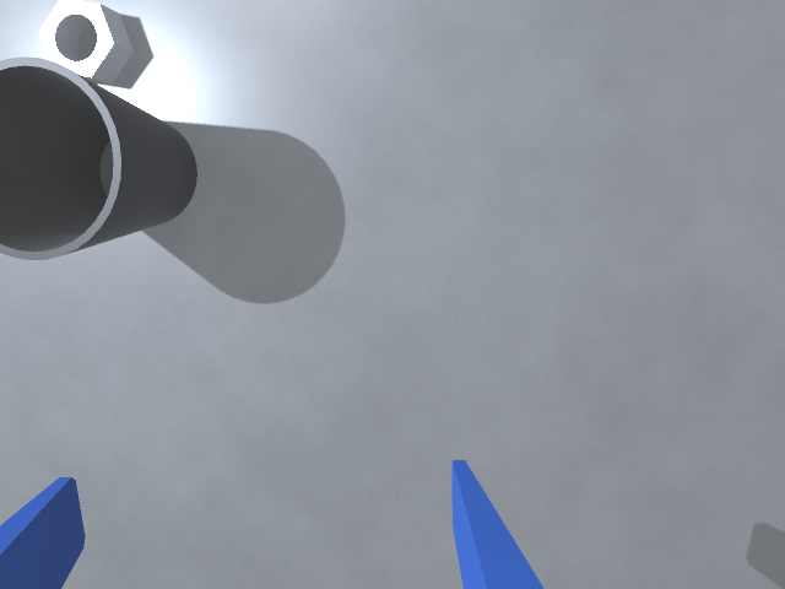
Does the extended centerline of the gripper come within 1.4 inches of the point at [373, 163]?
No
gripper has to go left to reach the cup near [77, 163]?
Yes
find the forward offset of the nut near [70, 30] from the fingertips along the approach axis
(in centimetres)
About 22.9 centimetres
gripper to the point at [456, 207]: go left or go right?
Right
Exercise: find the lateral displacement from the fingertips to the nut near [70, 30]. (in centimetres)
11.6 centimetres left
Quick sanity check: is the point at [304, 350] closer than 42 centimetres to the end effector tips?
Yes
